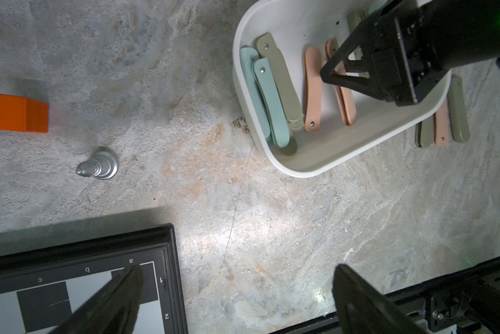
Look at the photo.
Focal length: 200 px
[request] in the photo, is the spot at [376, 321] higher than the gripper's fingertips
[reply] No
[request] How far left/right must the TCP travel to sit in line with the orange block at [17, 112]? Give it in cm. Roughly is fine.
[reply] Left: 19cm
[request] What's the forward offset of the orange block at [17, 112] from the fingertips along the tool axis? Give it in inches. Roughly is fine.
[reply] Approx. 4in
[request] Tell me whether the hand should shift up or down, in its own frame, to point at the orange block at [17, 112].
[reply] Up
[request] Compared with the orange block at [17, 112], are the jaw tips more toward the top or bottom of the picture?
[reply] Bottom
